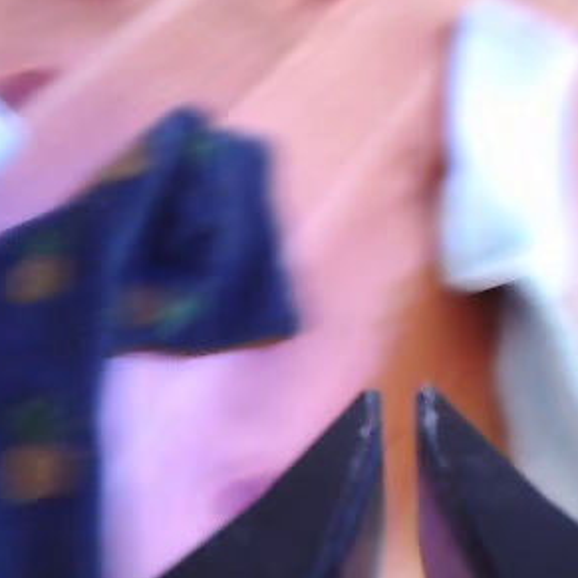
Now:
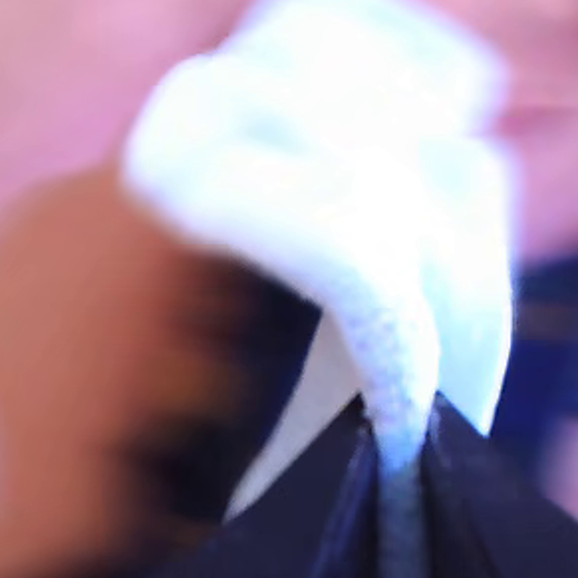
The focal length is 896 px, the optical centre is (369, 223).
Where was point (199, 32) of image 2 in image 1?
out of view
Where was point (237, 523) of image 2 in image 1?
on the gripper
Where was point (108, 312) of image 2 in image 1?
out of view
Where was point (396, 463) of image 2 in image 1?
moved
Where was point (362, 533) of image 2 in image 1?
on the gripper
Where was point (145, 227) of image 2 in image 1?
out of view
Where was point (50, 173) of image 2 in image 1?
out of view
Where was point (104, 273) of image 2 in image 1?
out of view
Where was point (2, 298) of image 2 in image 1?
out of view
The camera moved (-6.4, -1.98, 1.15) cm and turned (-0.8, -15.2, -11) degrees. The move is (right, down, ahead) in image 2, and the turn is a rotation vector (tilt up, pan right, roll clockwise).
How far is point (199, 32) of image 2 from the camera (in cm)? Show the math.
Match in image 1: out of view, so can't triangulate
Estimated depth ≈ 26.0 cm
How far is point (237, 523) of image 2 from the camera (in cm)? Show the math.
Match in image 1: it moves with the camera, so can't triangulate
Estimated depth ≈ 9.2 cm
